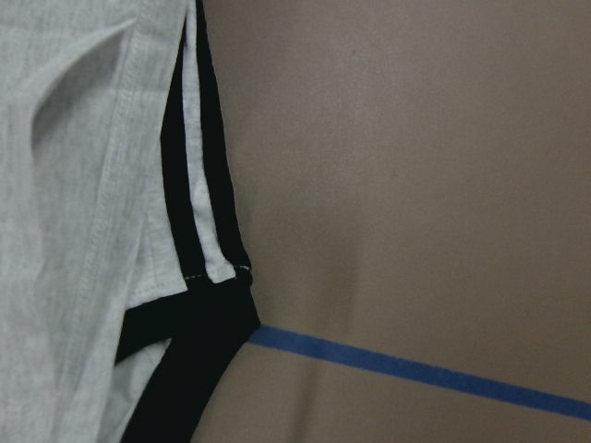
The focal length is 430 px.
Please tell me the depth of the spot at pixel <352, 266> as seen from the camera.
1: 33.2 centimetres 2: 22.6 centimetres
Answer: 2
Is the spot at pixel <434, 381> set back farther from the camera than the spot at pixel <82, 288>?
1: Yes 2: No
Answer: 1
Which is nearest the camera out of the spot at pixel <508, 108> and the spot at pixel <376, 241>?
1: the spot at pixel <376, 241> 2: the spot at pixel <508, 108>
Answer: 1
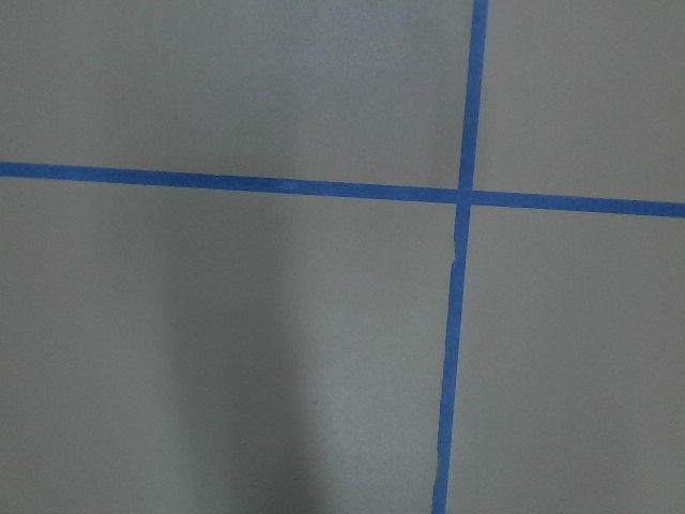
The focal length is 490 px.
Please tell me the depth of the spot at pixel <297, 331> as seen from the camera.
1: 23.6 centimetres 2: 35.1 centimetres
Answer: 2
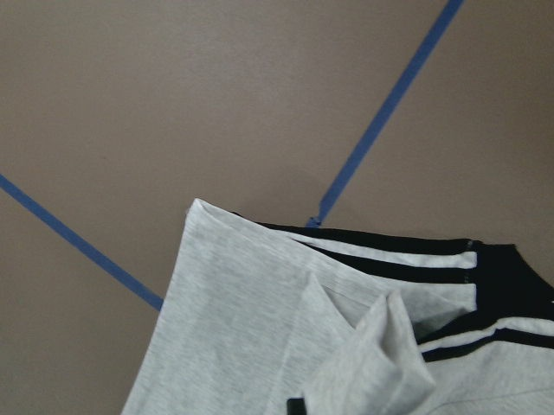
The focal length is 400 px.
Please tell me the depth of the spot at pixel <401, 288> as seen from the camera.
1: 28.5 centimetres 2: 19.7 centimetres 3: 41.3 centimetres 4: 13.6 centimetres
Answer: 1
